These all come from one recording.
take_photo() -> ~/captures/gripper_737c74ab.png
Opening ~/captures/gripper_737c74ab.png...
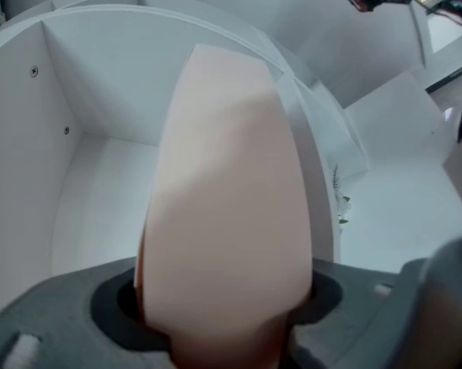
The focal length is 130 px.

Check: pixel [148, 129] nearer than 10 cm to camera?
no
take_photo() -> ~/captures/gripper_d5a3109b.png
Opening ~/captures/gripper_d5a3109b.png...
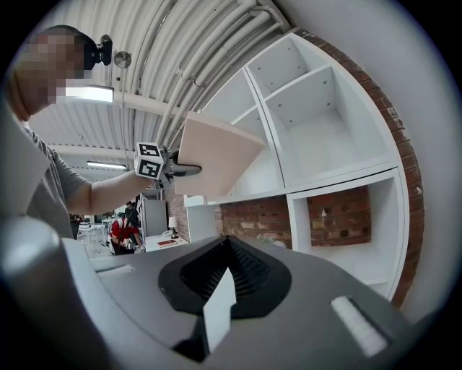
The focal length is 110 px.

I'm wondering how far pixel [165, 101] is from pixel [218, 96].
About 152.0 cm.
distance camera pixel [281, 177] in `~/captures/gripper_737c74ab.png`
Its depth is about 7.6 cm.
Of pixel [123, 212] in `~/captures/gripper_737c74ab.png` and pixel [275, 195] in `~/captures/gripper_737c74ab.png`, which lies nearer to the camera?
The closer one is pixel [275, 195] in `~/captures/gripper_737c74ab.png`.
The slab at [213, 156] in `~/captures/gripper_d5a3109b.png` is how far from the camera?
Maybe 32.8 cm.
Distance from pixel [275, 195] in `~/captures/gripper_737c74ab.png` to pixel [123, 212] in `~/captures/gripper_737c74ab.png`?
Best guess: 24.7 cm.
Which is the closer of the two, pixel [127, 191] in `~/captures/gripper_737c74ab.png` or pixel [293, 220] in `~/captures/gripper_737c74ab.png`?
Closer: pixel [293, 220] in `~/captures/gripper_737c74ab.png`
